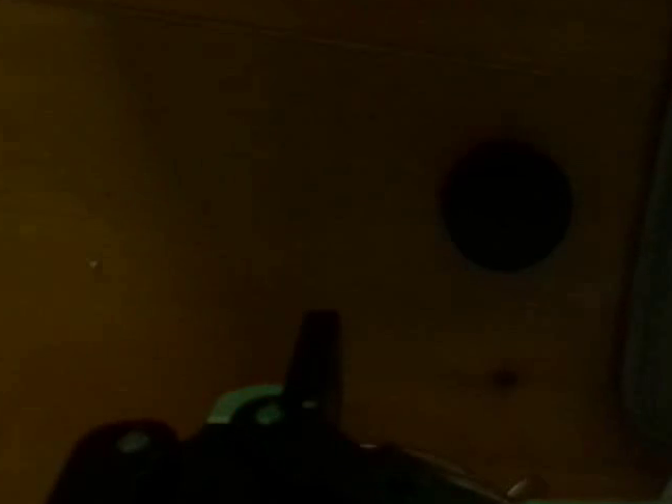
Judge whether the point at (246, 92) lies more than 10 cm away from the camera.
yes
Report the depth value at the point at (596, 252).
about 27.3 cm
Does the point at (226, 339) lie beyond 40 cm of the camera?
no
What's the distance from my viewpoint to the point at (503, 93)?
about 25.5 cm
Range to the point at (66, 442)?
about 29.3 cm
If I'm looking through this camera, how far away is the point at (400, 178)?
about 26.4 cm
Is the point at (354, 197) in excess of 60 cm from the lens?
no
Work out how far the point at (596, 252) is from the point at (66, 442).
about 20.8 cm
